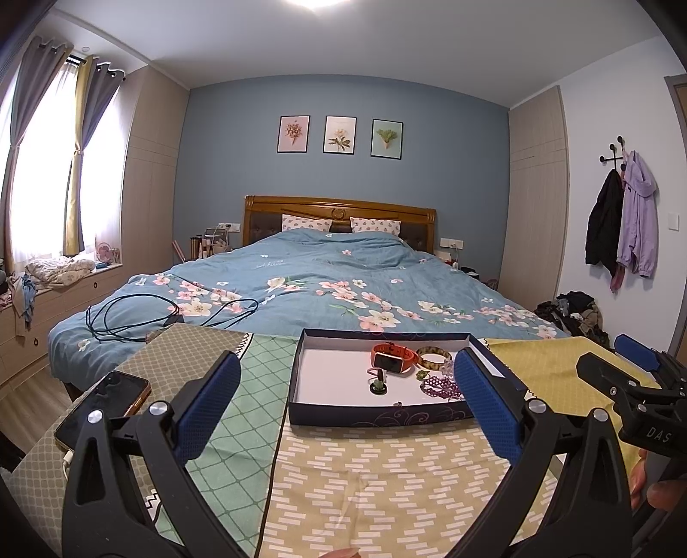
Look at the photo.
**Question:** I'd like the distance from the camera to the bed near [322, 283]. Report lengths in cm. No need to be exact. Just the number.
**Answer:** 92

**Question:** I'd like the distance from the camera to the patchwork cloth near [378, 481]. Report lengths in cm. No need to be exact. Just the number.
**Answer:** 18

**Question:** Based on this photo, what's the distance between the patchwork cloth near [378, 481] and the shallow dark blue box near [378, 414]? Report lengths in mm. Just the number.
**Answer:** 76

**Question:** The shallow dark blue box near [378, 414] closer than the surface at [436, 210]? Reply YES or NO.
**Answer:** YES

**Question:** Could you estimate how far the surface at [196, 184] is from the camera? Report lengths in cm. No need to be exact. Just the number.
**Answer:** 235

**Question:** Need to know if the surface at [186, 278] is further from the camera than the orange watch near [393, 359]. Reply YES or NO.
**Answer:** YES

